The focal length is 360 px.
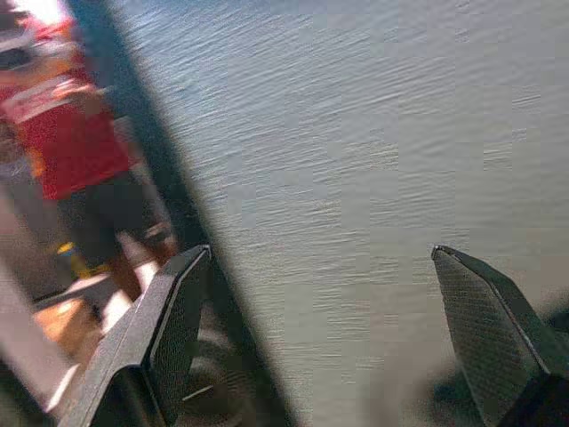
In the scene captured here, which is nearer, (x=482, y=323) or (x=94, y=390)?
(x=94, y=390)

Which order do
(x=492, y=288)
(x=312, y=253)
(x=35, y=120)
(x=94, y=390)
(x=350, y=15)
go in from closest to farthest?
(x=94, y=390)
(x=492, y=288)
(x=350, y=15)
(x=312, y=253)
(x=35, y=120)

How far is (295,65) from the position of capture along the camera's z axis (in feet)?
0.649

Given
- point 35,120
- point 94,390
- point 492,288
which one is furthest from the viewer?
point 35,120

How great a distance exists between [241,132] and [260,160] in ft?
0.067

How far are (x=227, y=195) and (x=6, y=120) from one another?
1.340 metres

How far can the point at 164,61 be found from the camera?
20.3 cm

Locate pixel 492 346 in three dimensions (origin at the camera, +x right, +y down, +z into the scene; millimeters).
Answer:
(46, 31, 80)

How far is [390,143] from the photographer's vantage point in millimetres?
209

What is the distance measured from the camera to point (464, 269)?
0.096 metres

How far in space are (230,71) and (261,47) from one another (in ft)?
0.072

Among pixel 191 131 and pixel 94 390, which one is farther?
pixel 191 131

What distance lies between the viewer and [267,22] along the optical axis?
19.1cm

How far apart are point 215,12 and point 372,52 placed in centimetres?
8.6

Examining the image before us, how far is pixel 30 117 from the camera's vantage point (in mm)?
1180

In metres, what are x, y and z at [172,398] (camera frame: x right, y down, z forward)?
(-0.025, 0.041, 0.078)

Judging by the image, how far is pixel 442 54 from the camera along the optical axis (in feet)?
0.623

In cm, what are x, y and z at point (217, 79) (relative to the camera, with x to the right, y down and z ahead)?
(-3.9, -7.3, 20.5)

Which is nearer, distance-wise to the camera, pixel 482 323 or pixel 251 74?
pixel 482 323

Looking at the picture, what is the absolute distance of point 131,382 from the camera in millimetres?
66

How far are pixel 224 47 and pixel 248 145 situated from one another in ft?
0.182

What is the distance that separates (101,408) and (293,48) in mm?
184

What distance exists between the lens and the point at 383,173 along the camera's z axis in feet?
0.709
